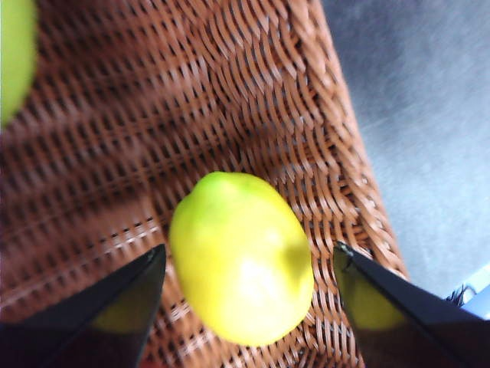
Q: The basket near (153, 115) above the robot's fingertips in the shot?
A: yes
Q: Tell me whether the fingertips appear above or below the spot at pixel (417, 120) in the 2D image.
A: below
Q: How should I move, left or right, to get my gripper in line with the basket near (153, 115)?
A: left
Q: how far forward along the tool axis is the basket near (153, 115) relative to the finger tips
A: approximately 0.050 m
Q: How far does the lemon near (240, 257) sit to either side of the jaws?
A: left: 0.003 m
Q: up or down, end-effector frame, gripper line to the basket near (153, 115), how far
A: up: 0.045 m
